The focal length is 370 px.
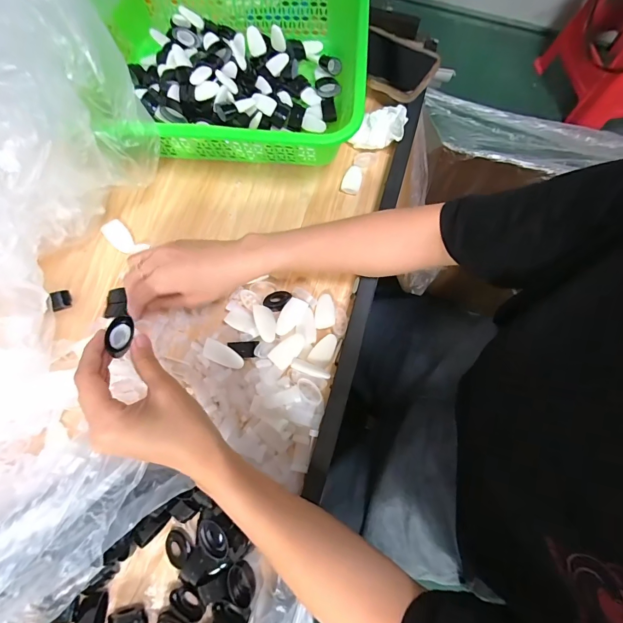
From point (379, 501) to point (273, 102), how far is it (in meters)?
0.52

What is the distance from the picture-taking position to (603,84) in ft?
3.96

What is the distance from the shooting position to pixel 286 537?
28.7 centimetres

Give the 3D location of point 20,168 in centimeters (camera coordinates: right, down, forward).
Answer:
(-21.4, -10.5, 27.8)

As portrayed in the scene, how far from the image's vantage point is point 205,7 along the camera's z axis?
0.53 m

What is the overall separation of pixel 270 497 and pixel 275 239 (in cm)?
24.4

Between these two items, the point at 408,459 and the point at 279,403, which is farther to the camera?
the point at 408,459

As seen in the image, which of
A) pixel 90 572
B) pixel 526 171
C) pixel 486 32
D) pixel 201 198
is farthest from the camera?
pixel 486 32

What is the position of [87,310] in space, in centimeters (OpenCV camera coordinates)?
(-25.8, -0.1, 43.5)

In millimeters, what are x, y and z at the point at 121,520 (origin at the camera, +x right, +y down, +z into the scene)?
(-162, 180, 320)

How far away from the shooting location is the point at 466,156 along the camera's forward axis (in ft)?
1.97

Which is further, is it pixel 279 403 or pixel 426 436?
pixel 426 436

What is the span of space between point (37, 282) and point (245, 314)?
19.1 centimetres

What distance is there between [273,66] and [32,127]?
0.34m

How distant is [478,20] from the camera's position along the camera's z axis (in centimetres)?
158.0

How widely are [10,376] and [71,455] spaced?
0.443 feet

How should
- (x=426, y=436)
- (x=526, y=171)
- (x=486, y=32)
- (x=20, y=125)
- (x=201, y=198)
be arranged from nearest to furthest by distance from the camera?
(x=20, y=125) → (x=426, y=436) → (x=201, y=198) → (x=526, y=171) → (x=486, y=32)

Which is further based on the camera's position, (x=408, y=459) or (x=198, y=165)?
(x=198, y=165)

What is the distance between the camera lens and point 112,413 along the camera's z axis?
0.883 feet

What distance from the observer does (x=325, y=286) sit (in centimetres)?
44.0

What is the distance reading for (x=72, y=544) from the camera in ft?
1.03

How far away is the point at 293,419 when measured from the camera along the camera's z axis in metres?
0.39

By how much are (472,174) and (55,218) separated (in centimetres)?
61.0
